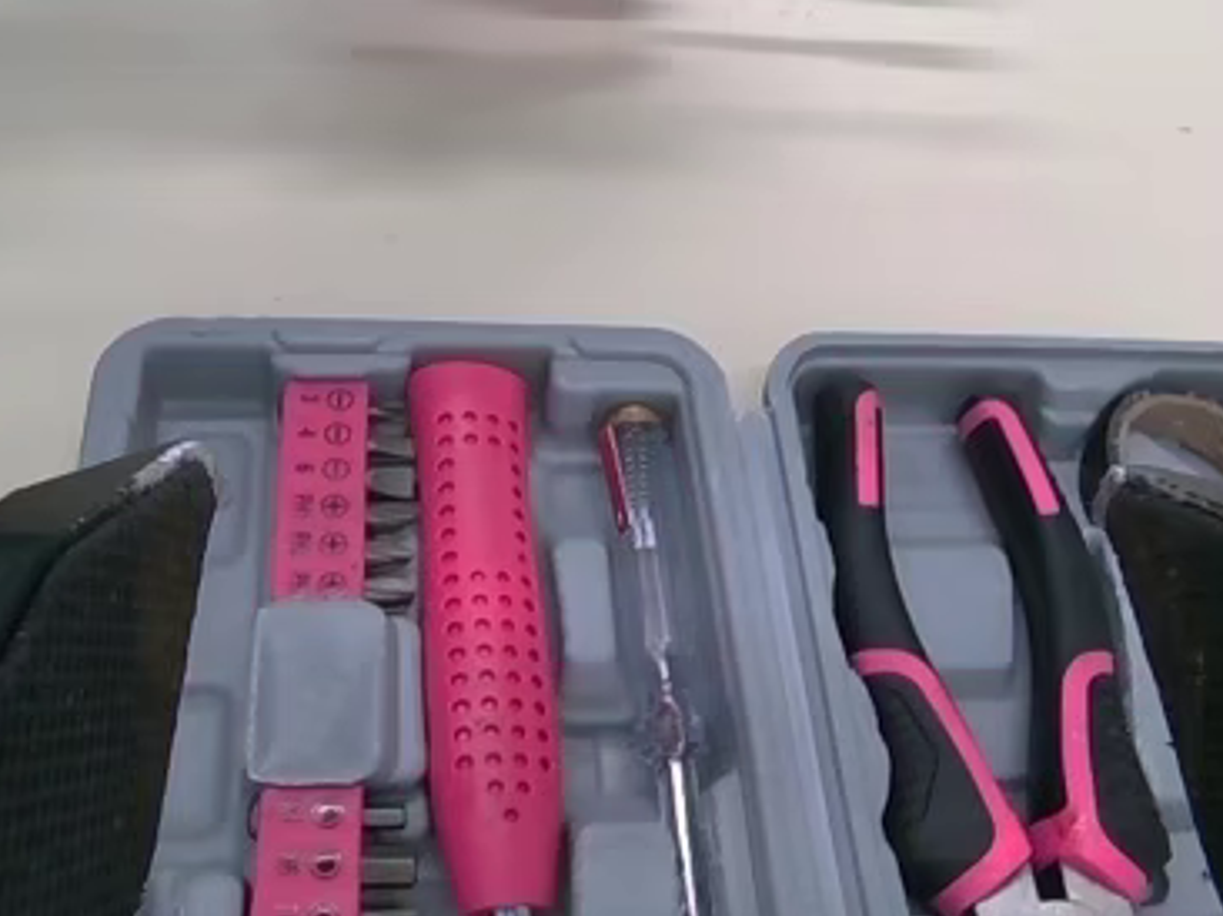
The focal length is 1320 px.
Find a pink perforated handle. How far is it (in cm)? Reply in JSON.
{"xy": [486, 630], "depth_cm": 21.9}
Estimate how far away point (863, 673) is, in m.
0.228
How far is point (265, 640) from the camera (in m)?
0.212
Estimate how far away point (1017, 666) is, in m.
0.242
